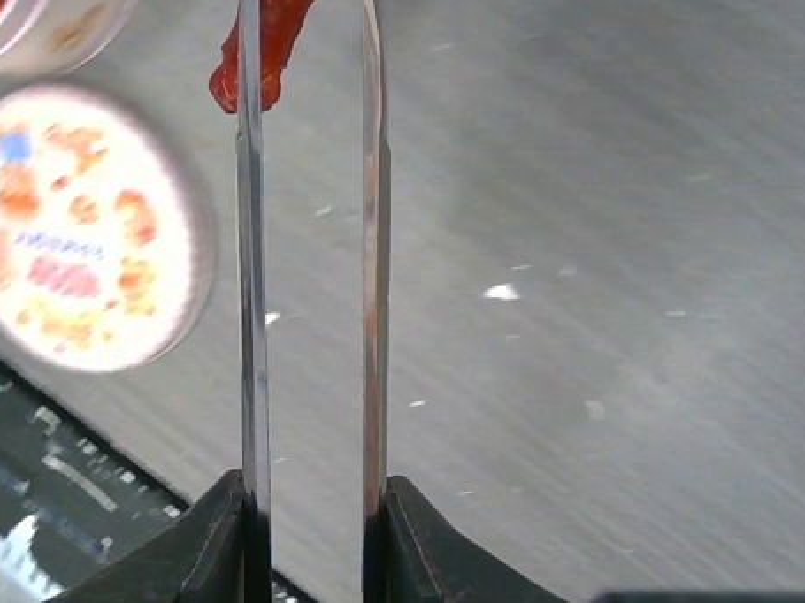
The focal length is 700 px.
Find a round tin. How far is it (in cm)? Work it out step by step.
Pixel: (82, 253)
Opposite edges: (18, 93), (130, 366)
Apparent span = sqrt((130 - 18)^2 + (366 - 93)^2) = 295 px
Physical span ≈ 13.0 cm
Depth = focal length * physical span / apparent span = 700 * 13.0 / 295 = 30.8 cm
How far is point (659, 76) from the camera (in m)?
0.24
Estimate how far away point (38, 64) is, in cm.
28.3
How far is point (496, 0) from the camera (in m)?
0.25
